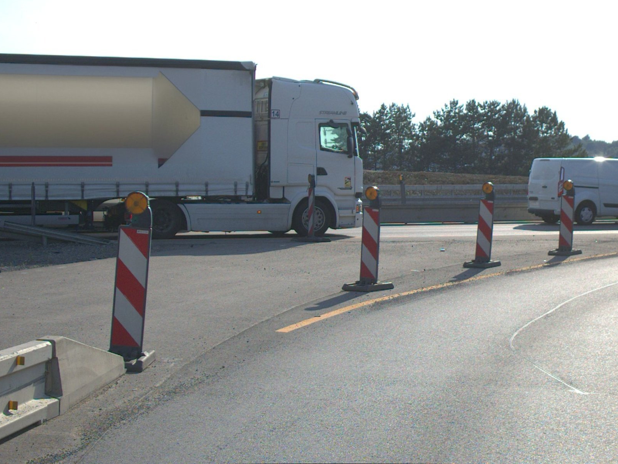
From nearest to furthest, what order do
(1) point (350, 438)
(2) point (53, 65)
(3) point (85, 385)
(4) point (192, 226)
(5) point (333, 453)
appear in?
1. (5) point (333, 453)
2. (1) point (350, 438)
3. (3) point (85, 385)
4. (2) point (53, 65)
5. (4) point (192, 226)

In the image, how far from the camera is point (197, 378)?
35.8 feet

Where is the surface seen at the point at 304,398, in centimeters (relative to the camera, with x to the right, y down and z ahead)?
(-3, 128, 1023)

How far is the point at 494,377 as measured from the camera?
11539 mm

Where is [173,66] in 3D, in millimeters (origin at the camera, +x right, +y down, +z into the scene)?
(-3040, -3680, 29759)

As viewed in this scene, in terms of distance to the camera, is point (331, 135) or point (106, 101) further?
point (331, 135)

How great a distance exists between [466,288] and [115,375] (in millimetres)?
10278

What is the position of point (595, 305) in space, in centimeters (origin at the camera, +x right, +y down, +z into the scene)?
(381, 97, 1752)

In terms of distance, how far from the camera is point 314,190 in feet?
103

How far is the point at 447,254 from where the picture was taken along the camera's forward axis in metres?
26.1

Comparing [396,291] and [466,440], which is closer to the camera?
[466,440]

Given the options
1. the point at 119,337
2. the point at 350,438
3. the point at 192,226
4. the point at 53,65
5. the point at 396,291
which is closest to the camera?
the point at 350,438

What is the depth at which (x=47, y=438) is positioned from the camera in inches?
328

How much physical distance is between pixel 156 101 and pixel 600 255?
10417 millimetres

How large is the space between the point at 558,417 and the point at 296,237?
21.4m

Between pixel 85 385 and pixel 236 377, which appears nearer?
pixel 85 385

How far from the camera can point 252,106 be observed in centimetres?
3052

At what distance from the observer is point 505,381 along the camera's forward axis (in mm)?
11218

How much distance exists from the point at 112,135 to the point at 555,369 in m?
18.6

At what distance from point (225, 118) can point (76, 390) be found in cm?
2153

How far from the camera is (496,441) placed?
342 inches

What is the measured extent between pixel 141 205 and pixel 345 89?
573 cm

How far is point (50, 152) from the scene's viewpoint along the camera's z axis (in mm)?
28781
